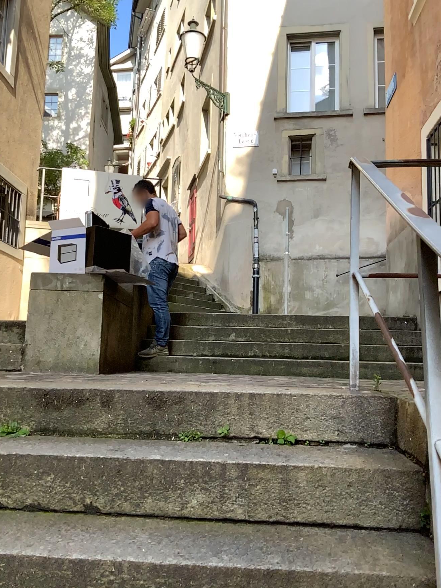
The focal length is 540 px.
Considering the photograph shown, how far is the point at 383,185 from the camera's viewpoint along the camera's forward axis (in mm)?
1475

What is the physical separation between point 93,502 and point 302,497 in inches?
24.0

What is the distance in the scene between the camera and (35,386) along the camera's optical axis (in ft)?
6.42

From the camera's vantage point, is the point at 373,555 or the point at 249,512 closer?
the point at 373,555

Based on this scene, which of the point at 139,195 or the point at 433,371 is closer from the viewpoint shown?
the point at 433,371

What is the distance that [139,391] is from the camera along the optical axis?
1965mm

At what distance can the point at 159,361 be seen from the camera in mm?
4472

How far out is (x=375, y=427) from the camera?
185cm

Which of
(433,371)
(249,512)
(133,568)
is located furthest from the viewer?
(249,512)

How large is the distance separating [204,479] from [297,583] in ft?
1.36

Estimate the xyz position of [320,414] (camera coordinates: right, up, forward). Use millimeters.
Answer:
(348, -421, 1873)

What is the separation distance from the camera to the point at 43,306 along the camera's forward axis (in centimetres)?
354

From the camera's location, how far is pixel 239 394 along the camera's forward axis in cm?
194

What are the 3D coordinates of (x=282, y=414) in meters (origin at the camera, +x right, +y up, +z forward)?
(0.22, -0.42, 1.89)

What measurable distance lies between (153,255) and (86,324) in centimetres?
145

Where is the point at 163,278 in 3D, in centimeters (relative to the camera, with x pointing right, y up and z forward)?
(-51, 14, 488)

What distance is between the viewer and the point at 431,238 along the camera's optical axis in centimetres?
106

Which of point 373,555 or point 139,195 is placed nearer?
point 373,555

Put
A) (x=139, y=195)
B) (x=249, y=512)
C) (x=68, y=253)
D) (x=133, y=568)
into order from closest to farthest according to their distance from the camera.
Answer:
(x=133, y=568)
(x=249, y=512)
(x=68, y=253)
(x=139, y=195)

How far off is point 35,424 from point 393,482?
121 cm

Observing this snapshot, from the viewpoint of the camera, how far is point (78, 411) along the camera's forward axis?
1928 mm

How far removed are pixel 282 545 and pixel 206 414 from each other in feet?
2.05

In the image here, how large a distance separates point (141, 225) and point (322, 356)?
6.55ft
